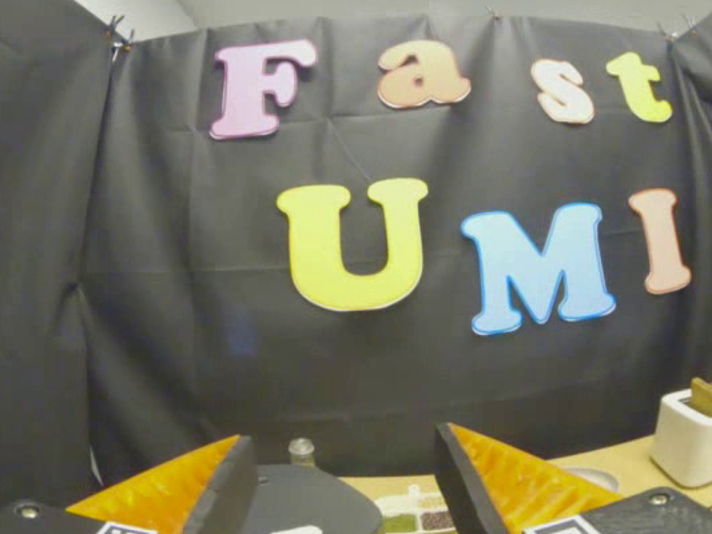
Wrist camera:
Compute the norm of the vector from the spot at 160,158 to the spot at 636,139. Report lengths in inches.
57.9in
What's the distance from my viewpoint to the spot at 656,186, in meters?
1.042m
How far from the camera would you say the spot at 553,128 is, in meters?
1.085m
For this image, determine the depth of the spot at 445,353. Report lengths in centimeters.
102.3cm
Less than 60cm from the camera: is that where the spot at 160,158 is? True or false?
false
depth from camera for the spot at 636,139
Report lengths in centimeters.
107.3cm
